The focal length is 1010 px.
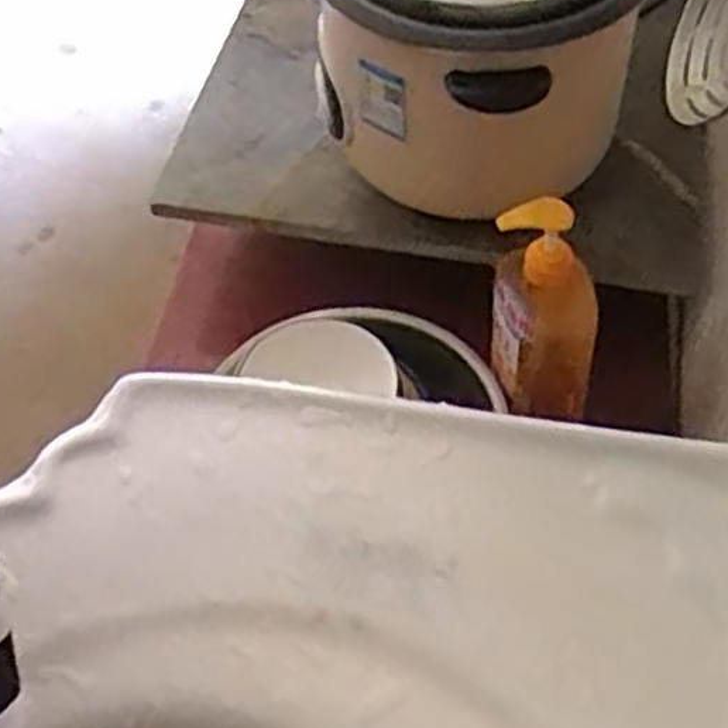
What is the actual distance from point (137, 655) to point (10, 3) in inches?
96.46

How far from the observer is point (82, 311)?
1.68 metres

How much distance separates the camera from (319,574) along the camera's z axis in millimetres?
502

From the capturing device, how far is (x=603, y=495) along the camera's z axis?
513 millimetres

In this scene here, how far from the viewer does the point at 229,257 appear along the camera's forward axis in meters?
1.07

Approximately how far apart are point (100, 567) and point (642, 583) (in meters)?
0.27

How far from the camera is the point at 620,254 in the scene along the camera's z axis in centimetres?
91.4

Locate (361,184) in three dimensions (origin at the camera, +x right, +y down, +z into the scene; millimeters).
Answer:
(-2, -169, 942)

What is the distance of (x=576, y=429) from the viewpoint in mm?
531

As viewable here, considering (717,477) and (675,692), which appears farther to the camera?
(717,477)

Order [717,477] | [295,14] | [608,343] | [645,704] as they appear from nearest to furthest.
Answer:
[645,704]
[717,477]
[608,343]
[295,14]

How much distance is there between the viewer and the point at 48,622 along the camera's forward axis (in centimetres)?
50.1

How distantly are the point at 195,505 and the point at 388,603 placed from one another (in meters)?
0.11

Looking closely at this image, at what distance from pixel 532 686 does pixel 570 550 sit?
68mm

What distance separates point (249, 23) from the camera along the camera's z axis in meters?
1.14

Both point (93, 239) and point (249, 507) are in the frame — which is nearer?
point (249, 507)

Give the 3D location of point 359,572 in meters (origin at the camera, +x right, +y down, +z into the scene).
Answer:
(-0.002, 0.102, 0.502)

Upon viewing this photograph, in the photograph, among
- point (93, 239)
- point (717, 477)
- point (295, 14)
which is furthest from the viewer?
point (93, 239)

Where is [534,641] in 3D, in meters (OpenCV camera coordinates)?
(0.080, 0.130, 0.480)

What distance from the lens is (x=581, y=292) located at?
0.78m

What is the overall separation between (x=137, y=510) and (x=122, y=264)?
123.0cm

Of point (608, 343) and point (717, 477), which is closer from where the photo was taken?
point (717, 477)

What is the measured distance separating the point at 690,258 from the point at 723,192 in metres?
0.06
